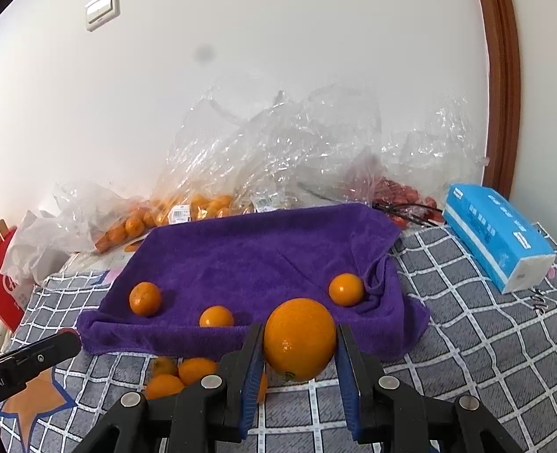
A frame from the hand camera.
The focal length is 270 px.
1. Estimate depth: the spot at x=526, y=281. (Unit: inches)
The spot at x=526, y=281 sits about 8.0 in away.
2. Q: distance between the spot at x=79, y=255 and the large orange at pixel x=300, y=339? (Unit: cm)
roughly 58.6 cm
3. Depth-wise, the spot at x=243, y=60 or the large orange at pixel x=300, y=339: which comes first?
It's the large orange at pixel x=300, y=339.
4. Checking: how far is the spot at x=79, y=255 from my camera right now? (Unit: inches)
Roughly 18.7 in from the viewpoint.
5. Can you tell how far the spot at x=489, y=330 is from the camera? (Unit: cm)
It's roughly 17.9 cm from the lens.
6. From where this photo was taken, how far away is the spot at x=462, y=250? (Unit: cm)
Approximately 27.4 cm.
